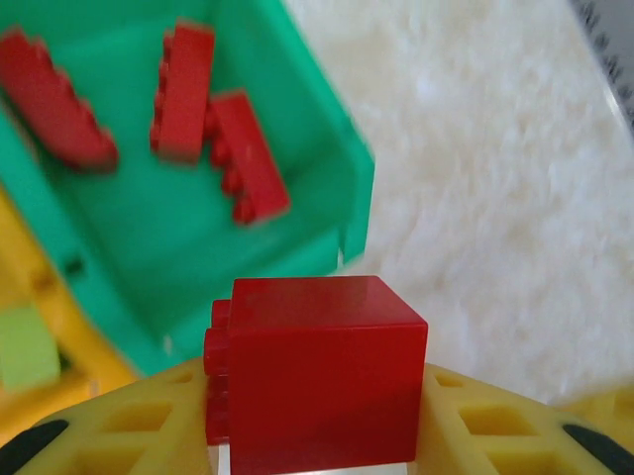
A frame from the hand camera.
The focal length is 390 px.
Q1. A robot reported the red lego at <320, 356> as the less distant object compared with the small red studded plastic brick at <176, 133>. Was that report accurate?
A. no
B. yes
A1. B

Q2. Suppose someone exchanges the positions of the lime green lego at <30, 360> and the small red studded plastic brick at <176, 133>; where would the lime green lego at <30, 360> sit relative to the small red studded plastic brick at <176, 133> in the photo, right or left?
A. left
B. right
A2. B

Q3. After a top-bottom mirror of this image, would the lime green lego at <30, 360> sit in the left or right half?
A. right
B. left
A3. B

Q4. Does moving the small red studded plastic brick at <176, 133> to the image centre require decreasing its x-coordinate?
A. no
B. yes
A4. A

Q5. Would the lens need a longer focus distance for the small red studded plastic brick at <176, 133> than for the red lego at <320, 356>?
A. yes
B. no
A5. A

